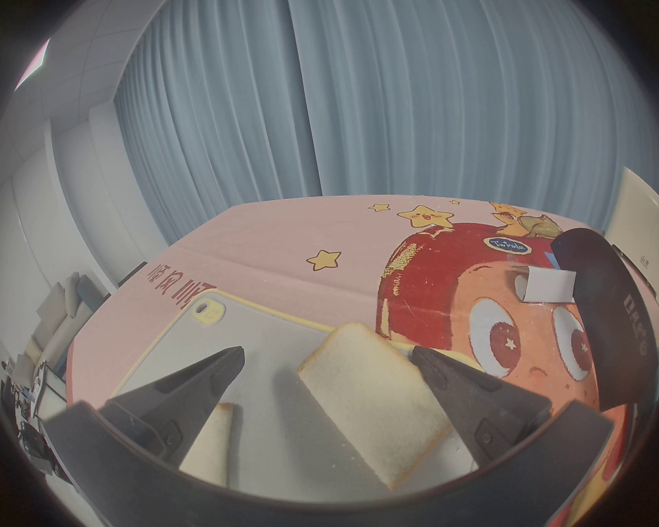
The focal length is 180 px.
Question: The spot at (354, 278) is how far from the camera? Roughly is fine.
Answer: Roughly 16 cm from the viewpoint.

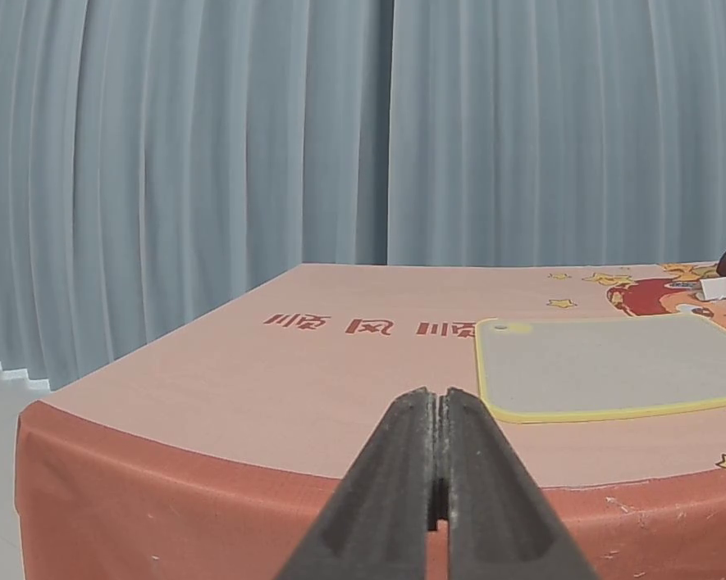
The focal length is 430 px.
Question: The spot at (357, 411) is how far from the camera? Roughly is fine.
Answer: Roughly 30 cm from the viewpoint.

